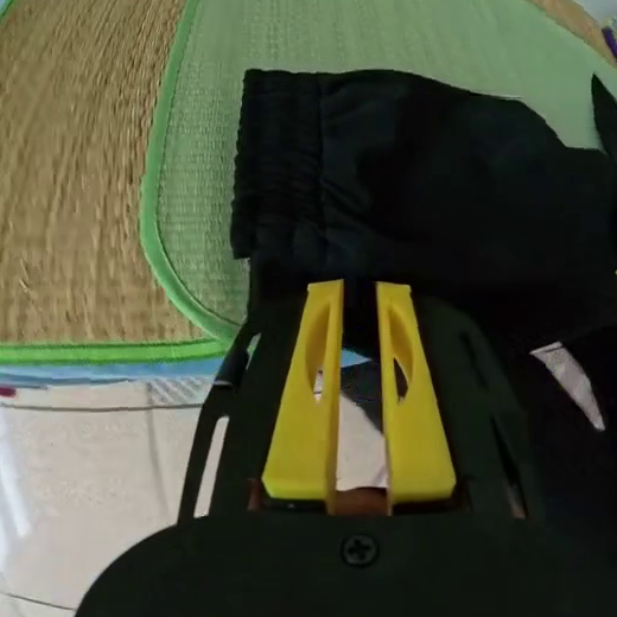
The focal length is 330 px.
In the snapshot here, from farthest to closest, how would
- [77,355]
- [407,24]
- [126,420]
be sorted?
[126,420] > [407,24] > [77,355]

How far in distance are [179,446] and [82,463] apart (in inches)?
12.75

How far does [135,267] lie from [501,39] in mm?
804

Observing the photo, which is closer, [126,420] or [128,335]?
[128,335]

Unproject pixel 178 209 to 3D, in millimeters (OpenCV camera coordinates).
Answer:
(-129, -95, 307)

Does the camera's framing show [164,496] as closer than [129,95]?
No

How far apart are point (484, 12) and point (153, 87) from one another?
72.5cm

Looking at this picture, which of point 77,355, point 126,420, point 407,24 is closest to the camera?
point 77,355

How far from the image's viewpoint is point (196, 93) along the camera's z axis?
0.329 m

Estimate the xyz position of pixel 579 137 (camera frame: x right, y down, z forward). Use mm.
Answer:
(584, -383, 511)

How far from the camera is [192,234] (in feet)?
1.006

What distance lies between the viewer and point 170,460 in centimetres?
91.1

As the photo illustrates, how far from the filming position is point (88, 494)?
2.713 feet

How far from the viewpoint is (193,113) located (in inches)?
12.79

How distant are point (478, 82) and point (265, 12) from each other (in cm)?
36.9

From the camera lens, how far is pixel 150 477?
2.922 feet

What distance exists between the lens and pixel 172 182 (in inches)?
12.21

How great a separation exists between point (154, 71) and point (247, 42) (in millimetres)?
126

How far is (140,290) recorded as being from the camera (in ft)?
0.962

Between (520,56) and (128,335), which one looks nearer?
(128,335)

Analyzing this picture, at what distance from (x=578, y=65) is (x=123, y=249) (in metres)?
1.174

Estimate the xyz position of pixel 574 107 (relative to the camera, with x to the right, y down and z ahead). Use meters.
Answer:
(0.614, -0.484, 0.531)

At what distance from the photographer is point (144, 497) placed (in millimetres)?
879
